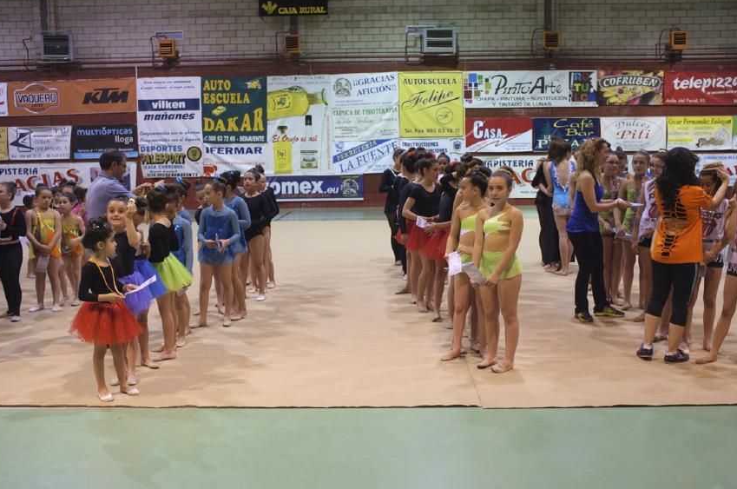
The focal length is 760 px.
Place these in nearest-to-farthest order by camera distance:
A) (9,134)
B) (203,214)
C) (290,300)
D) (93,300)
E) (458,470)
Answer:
(458,470), (93,300), (203,214), (290,300), (9,134)

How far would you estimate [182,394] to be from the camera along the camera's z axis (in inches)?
208

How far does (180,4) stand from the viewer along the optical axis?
18.6 metres

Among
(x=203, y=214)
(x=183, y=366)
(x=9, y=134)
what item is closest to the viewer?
(x=183, y=366)

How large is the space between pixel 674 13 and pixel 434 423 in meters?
16.8

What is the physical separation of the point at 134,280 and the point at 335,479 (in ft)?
7.92

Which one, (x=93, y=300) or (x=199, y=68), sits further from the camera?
(x=199, y=68)

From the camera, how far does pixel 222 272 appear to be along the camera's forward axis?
24.0 ft

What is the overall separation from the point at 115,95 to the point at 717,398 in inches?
649

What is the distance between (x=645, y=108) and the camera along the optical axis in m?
18.2

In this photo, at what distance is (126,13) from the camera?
1866 cm

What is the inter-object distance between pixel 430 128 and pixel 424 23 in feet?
8.57

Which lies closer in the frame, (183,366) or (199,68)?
(183,366)

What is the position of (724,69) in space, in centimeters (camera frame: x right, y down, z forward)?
(854, -421, 1825)

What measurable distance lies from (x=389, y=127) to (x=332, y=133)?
4.54 ft

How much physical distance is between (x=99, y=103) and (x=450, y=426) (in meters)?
16.2

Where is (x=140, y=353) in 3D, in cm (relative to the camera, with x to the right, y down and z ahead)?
(-190, 91, 630)

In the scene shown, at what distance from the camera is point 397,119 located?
18.4 meters

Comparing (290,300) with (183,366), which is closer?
(183,366)

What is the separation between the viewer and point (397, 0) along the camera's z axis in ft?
60.9

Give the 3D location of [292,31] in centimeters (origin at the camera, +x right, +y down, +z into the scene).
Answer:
(-186, -519, 1854)

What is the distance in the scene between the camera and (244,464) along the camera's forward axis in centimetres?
411

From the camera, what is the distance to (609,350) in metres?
6.24
